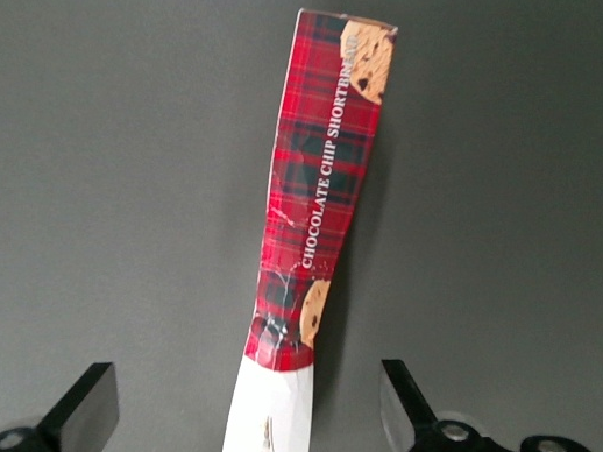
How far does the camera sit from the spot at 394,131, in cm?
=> Looking through the camera, the spot at 394,131 is about 26.7 centimetres away.
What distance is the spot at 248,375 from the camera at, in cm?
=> From the lens, the spot at 248,375 is about 19.7 centimetres away.
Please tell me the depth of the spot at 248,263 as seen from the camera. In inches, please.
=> Relative to the camera, the spot at 248,263 sits at a depth of 10.4 inches.
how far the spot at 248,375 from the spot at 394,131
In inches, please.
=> The Euclidean distance from the spot at 248,375 to the spot at 394,131 measures 6.3 inches.
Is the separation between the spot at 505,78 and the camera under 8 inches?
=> nope
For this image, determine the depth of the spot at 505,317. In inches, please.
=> The depth of the spot at 505,317 is 11.1 inches.
